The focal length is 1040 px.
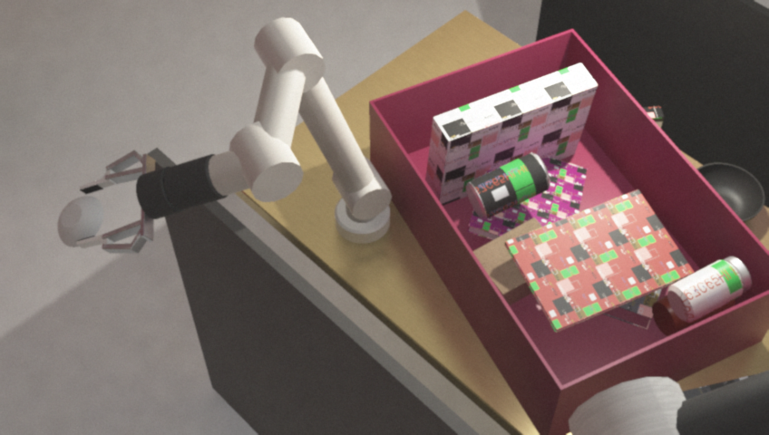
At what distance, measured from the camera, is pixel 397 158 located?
5.568 ft

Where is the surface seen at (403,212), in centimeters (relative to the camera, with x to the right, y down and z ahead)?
(3.3, -0.9, 177.4)

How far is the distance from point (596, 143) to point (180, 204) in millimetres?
844

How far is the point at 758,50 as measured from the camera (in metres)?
1.99

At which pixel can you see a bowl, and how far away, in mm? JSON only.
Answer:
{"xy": [80, 219], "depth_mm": 1437}

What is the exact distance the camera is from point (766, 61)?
78.33 inches

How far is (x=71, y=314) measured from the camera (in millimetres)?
2430

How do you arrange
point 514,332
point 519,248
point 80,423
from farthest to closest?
point 80,423 > point 519,248 > point 514,332

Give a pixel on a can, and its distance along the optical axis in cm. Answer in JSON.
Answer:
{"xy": [508, 186], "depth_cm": 163.2}

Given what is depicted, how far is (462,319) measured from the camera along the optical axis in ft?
5.47

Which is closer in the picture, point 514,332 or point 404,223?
point 514,332

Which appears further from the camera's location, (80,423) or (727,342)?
(80,423)

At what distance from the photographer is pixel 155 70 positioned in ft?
9.59

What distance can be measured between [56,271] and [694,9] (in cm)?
157.3

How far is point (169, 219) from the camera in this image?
1.81 meters

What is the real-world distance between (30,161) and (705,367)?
1845 mm

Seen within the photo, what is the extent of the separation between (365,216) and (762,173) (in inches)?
37.28

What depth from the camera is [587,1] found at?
7.409 feet

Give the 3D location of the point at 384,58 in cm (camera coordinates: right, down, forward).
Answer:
(0.1, -45.3, 295.1)
